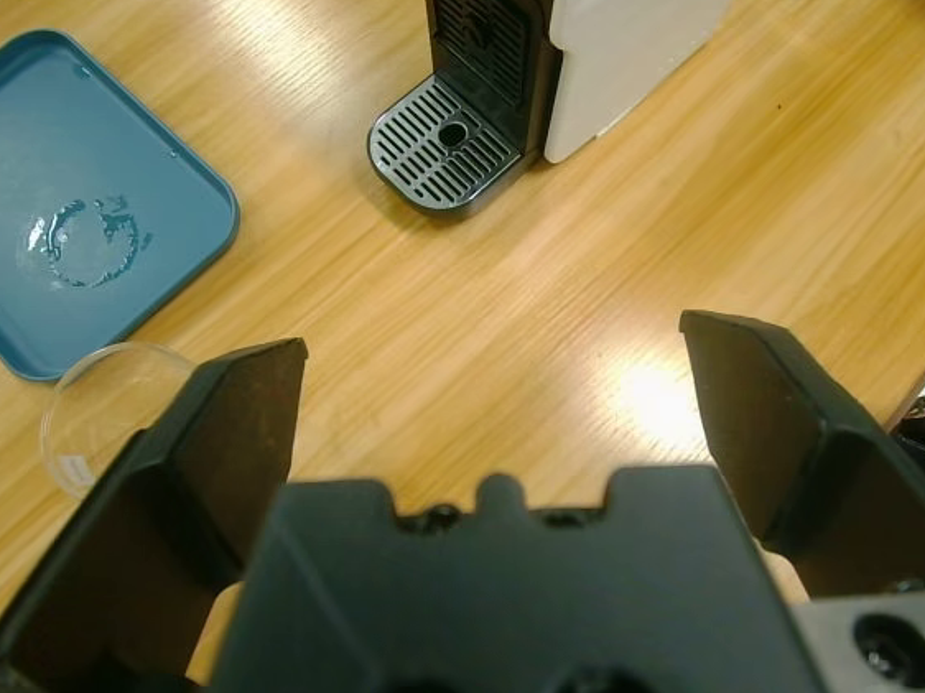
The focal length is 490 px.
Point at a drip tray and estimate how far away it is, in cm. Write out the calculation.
Position in the image: (436, 150)
Opposite edges: (393, 107), (479, 193)
Size in the image = √((479 - 393)² + (193 - 107)²) = 122 px
True size ≈ 8.1 cm
Distance from the camera = focal length × true size / size in the image = 490 × 8.1 / 122 = 32.5 cm
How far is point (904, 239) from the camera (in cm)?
33.8
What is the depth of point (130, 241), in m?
0.314
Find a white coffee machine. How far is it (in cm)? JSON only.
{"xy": [550, 38], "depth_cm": 22.8}
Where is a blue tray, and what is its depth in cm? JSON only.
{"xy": [86, 213], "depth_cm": 31.7}
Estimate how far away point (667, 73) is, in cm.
35.1
